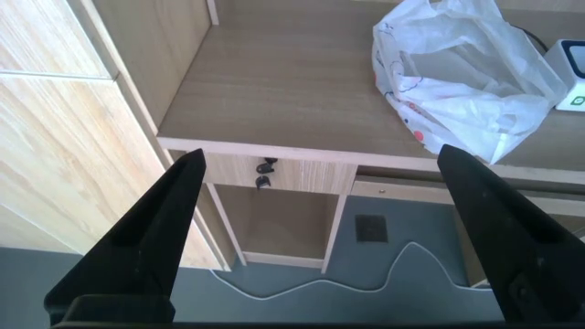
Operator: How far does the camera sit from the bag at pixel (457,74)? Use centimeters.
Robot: Approx. 56.6 centimeters.
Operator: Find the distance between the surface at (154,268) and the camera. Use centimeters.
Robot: Approx. 8.8 centimeters.
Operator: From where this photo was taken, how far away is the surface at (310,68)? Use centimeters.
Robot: Approx. 57.5 centimeters.
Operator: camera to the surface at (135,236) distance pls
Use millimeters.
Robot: Approx. 85 millimeters.
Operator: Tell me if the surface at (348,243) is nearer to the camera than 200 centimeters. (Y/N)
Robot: Y.
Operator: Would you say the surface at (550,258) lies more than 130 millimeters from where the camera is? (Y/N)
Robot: N.
